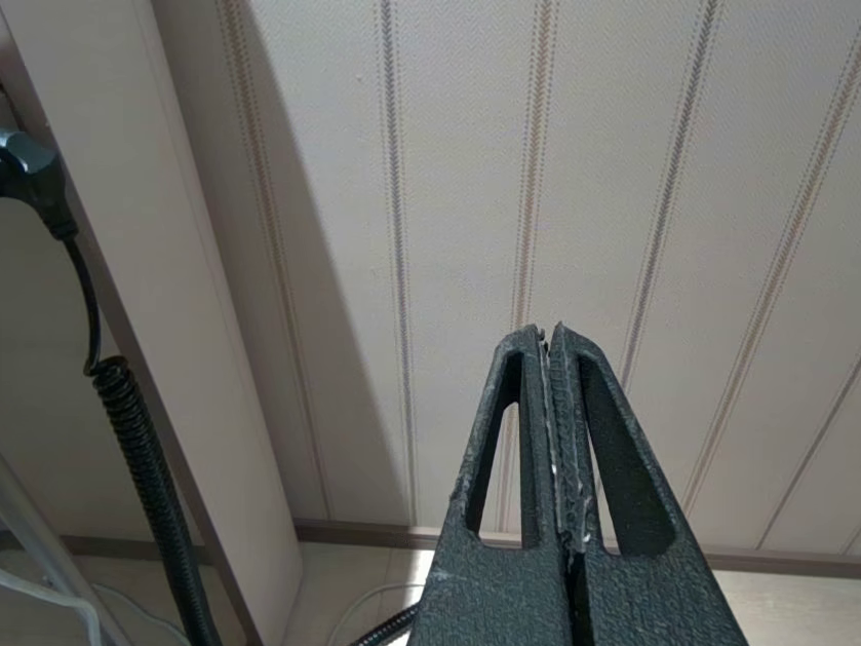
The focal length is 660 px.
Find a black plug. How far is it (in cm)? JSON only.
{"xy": [12, 167], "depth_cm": 33.8}
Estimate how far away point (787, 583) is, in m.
0.896
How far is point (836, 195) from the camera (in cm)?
53.2
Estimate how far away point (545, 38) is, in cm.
48.3
